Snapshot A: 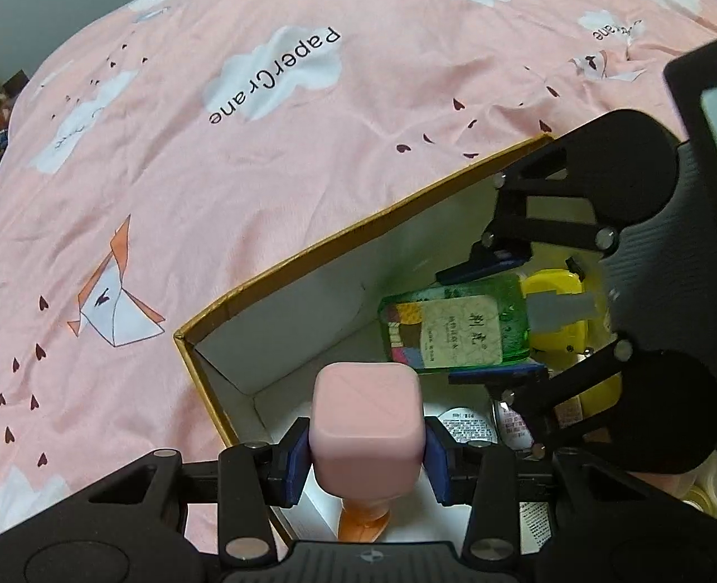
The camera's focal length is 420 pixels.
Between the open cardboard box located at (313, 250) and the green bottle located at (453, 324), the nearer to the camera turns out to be the open cardboard box.
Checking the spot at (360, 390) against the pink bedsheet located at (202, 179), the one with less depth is the spot at (360, 390).
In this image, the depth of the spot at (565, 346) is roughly 23 centimetres.
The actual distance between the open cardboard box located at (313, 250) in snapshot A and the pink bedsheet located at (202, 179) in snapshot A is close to 25 centimetres.
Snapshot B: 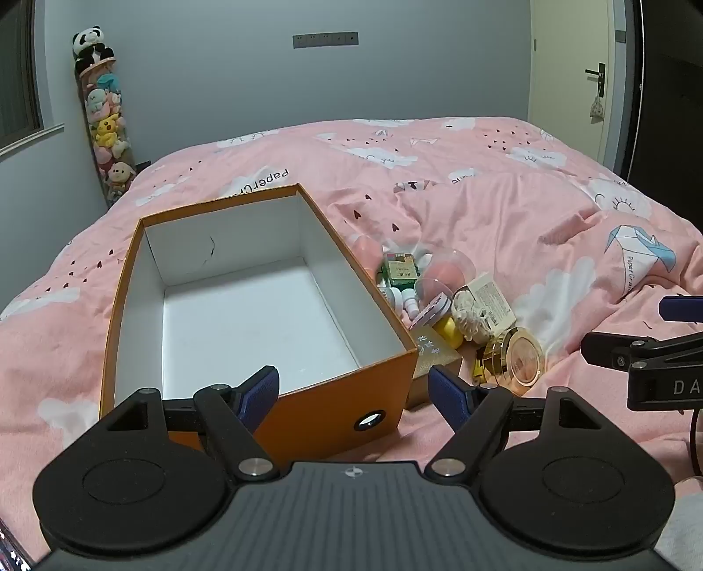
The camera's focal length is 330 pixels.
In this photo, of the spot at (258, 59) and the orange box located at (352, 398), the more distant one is the spot at (258, 59).
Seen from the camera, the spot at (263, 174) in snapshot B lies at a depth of 68 centimetres.
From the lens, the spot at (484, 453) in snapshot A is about 10 centimetres away.
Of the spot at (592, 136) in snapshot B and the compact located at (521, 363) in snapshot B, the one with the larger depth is the spot at (592, 136) in snapshot B.
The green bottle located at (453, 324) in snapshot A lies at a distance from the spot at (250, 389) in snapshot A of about 12 centimetres.
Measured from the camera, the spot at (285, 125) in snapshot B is 193 centimetres away.
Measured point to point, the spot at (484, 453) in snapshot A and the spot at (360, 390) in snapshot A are 5 centimetres apart.
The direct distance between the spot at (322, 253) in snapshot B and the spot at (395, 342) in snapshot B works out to 17 centimetres.
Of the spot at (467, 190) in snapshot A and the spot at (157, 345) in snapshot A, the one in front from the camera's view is the spot at (467, 190) in snapshot A.
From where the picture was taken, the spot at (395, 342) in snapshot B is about 23 centimetres away.
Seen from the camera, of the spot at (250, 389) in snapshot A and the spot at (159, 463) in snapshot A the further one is the spot at (250, 389) in snapshot A.
